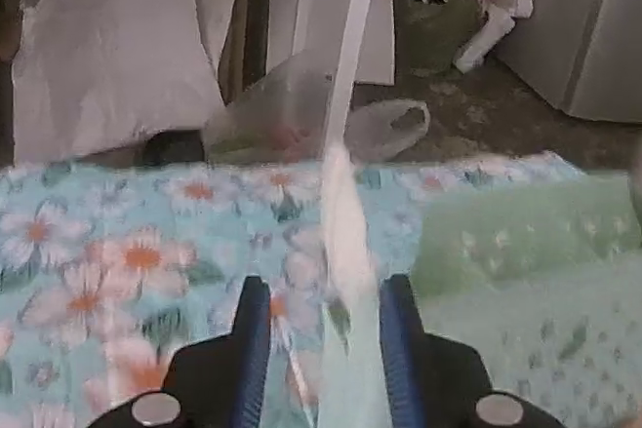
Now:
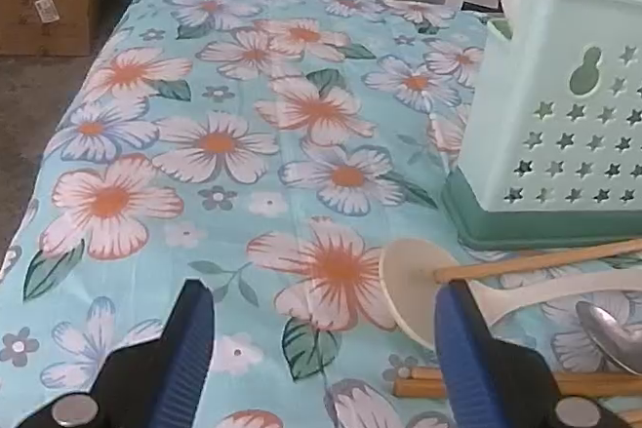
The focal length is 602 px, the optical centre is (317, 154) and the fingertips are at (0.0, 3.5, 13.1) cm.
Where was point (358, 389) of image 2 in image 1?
out of view
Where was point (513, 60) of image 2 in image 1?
[356, 376]
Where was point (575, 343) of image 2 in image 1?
out of view
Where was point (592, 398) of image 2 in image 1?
out of view
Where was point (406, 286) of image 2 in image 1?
out of view
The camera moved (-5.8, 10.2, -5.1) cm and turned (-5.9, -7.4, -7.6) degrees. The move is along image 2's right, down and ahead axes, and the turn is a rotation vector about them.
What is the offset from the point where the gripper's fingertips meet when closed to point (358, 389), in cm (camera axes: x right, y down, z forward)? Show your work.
In image 1: out of view, so can't triangulate
Depth by eye: about 20.9 cm
Right of the camera: about 1.5 cm
Down from the camera: about 8.6 cm
Offset = (right, down, depth) - fingertips = (1.5, 8.6, 20.9) - (0.0, 3.5, 13.1) = (1.5, 5.1, 7.8) cm
Would the fingertips close on that exact spot? no
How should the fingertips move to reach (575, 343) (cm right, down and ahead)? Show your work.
In image 1: out of view, so can't triangulate
Depth by eye: about 24.4 cm
Right of the camera: about 11.7 cm
Down from the camera: about 8.5 cm
Offset = (right, down, depth) - fingertips = (11.7, 8.5, 24.4) - (0.0, 3.5, 13.1) = (11.7, 5.0, 11.3) cm
Would the fingertips close on that exact spot? no
